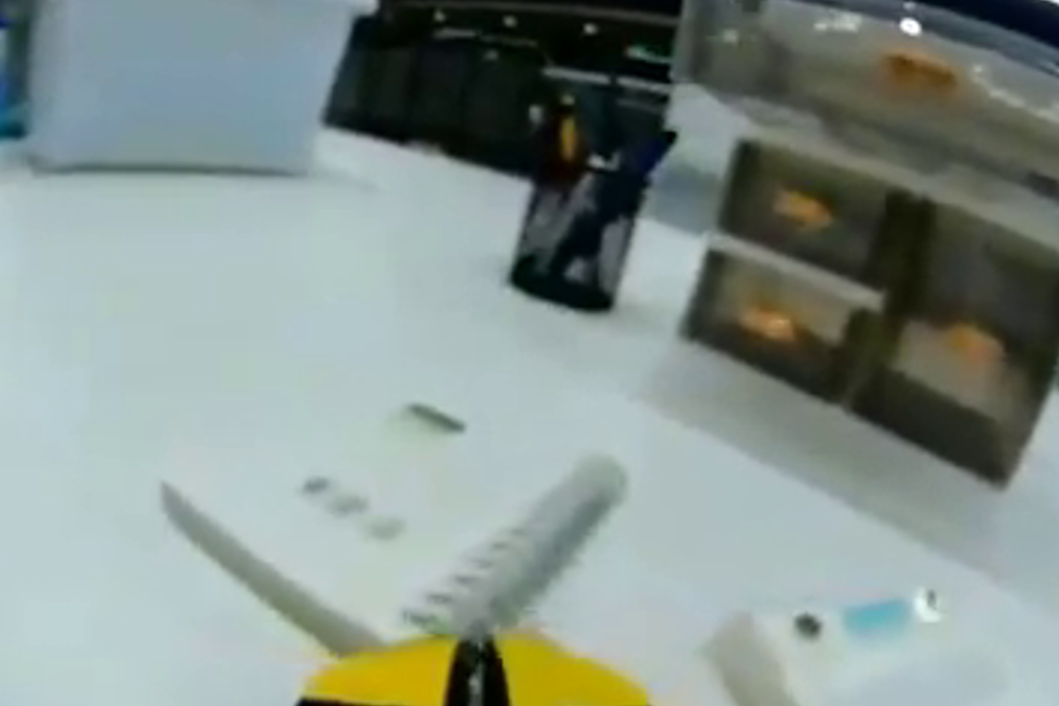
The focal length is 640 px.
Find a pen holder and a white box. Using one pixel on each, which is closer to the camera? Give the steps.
Pen holder: at (578, 219), depth ≈ 41.3 cm
White box: at (175, 55), depth ≈ 54.6 cm
Compare the depths: 41.3 < 54.6
Answer: pen holder
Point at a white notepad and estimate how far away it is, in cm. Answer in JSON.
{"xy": [420, 519], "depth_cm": 15.1}
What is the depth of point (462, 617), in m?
0.121
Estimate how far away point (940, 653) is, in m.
0.119
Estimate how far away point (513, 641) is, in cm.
10.5
